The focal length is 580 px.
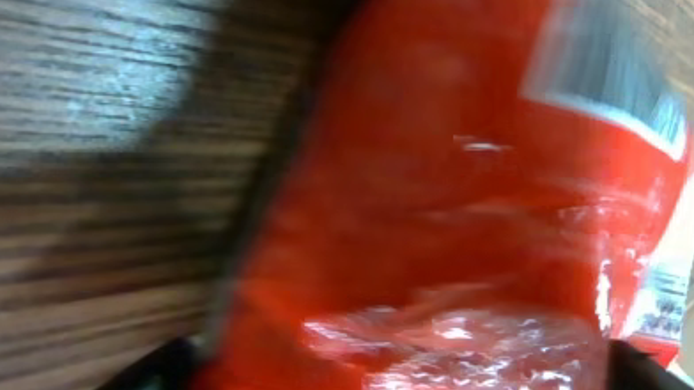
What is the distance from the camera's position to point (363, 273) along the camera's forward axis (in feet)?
0.24

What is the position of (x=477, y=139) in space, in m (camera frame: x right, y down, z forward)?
(0.017, -0.007, 0.073)

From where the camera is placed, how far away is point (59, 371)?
103 mm

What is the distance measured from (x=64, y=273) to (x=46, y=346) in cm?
1.8

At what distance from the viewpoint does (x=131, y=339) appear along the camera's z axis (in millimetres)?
108

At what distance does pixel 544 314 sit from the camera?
0.249 ft

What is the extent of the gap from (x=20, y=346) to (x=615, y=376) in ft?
0.29

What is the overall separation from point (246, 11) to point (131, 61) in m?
0.01

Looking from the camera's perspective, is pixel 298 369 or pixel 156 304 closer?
pixel 298 369

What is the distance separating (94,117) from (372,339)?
42mm

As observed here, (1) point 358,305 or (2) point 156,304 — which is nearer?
(1) point 358,305

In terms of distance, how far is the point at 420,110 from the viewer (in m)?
0.07

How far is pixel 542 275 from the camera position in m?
0.07

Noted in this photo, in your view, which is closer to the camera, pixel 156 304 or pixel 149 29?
pixel 149 29

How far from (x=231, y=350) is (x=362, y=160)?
0.03m

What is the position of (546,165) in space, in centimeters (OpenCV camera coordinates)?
(2.7, -0.4, 7.4)

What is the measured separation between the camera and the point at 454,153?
2.86 inches

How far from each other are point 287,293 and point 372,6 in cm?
3.9

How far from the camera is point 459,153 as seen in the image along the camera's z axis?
0.07 meters

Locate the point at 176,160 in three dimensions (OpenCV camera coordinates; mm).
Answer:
(-23, -5, 81)

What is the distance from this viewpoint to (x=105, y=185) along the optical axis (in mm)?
78
